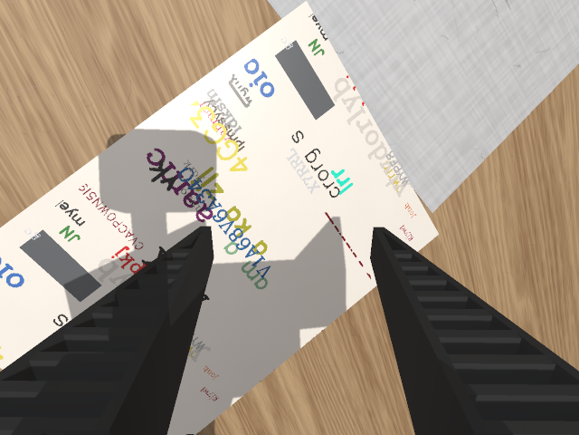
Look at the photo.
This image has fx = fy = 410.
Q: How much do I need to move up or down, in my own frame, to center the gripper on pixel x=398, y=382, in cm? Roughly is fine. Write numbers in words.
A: Fifteen centimetres down
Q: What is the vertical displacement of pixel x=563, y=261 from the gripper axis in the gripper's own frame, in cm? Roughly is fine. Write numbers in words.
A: Eight centimetres down
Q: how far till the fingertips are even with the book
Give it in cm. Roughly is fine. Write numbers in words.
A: Four centimetres
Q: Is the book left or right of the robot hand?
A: Left
